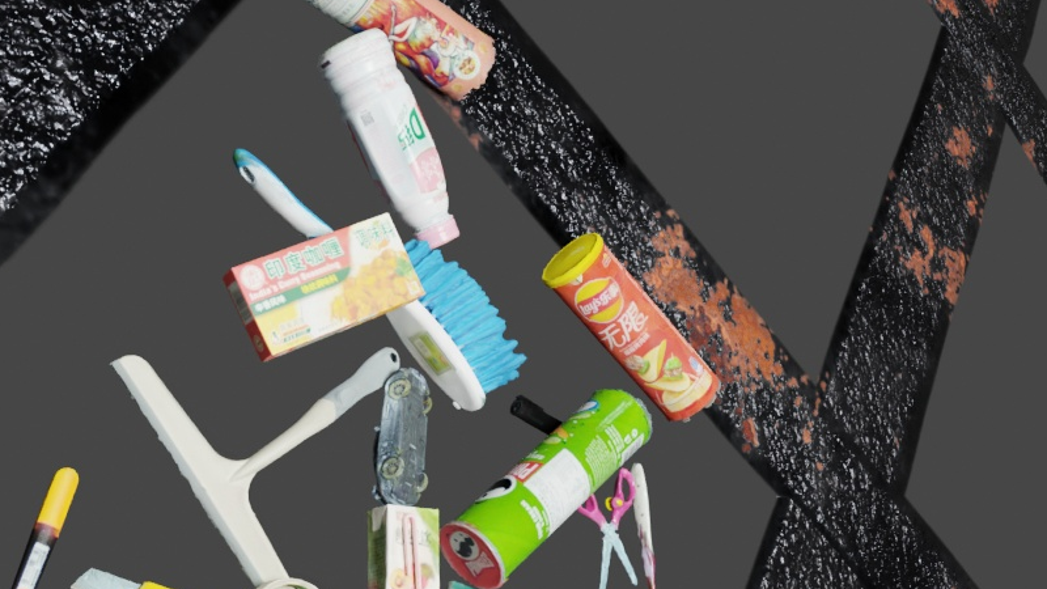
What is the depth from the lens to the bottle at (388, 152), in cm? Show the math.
Edge pixels: (348, 36), (444, 245)
Physical size across the view ≈ 20.7 cm
Size in pixels = √((444 − 348)² + (245 − 36)²) = 230 px
Focal length ≈ 1200 px
Distance = focal length × physical size / size in pixels = 1200 × 20.7 / 230 = 108.0 cm
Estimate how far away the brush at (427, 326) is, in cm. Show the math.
Edge pixels: (238, 147), (481, 408)
Physical size across the view ≈ 31.3 cm
Size in pixels = √((481 − 238)² + (408 − 147)²) = 357 px
Distance = focal length × physical size / size in pixels = 1200 × 31.3 / 357 = 105.2 cm
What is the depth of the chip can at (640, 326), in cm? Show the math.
Edge pixels: (563, 246), (700, 411)
Physical size across the view ≈ 22.0 cm
Size in pixels = √((700 − 563)² + (411 − 246)²) = 214 px
Distance = focal length × physical size / size in pixels = 1200 × 22.0 / 214 = 123.4 cm
